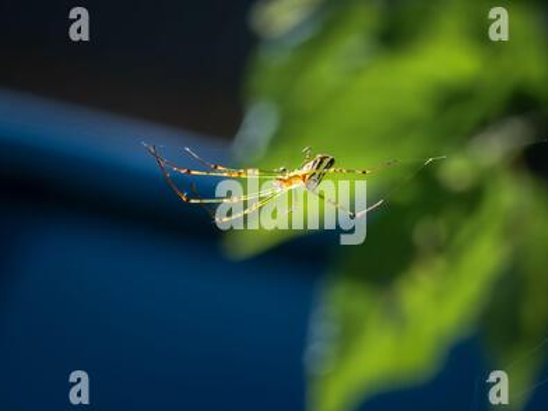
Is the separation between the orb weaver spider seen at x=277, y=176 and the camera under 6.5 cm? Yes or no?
No.
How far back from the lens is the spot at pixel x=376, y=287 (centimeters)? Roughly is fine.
15
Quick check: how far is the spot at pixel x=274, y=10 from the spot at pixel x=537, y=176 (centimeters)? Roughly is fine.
4
